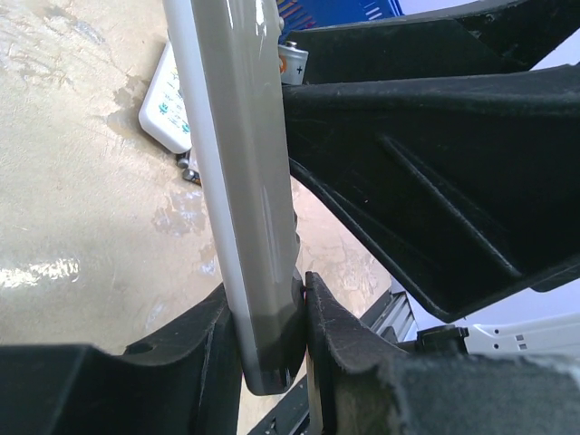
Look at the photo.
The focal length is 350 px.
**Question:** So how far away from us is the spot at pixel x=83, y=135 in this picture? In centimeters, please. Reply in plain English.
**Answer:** The range from the camera to the spot at pixel x=83, y=135 is 24.4 cm.

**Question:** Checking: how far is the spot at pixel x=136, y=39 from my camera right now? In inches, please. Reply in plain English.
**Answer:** The camera is separated from the spot at pixel x=136, y=39 by 12.6 in.

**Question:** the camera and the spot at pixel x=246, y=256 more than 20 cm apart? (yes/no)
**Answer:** no

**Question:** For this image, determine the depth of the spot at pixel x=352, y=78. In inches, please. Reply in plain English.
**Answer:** The range from the camera to the spot at pixel x=352, y=78 is 5.2 in.

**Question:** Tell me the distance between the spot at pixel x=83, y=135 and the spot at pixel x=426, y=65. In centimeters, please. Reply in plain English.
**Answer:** Between the spot at pixel x=83, y=135 and the spot at pixel x=426, y=65, the distance is 22.8 cm.

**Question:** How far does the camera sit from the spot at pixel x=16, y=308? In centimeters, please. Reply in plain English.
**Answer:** Looking through the camera, the spot at pixel x=16, y=308 is about 18.0 cm away.

